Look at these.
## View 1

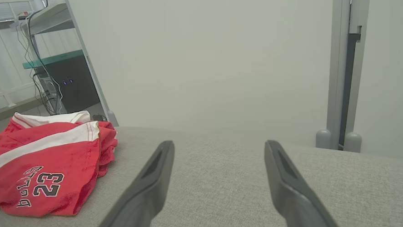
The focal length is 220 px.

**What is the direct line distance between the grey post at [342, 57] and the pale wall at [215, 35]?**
34.1 cm.

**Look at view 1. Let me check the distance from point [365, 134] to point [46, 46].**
262.5 cm.

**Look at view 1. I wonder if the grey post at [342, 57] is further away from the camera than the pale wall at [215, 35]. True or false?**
False.

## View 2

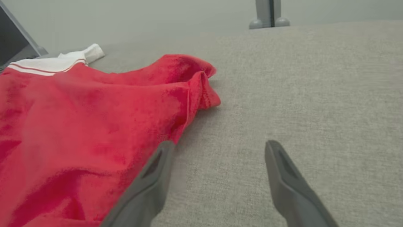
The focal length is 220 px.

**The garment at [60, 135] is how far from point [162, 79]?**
9.5 cm.

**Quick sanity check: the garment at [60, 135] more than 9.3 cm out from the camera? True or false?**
True.

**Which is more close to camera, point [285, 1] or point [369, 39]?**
Point [369, 39].

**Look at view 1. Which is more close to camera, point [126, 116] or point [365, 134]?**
Point [365, 134].

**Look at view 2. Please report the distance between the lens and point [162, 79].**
21.5 cm.

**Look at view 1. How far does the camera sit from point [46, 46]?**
222.5 cm.

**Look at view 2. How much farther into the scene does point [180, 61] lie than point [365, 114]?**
4.7 cm.

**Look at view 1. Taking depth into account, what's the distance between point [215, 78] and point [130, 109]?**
48.8 cm.

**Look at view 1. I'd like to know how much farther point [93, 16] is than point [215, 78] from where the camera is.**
19.2 cm.

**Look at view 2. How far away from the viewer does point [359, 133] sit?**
15.7 cm.

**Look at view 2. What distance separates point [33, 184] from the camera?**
14.8 cm.

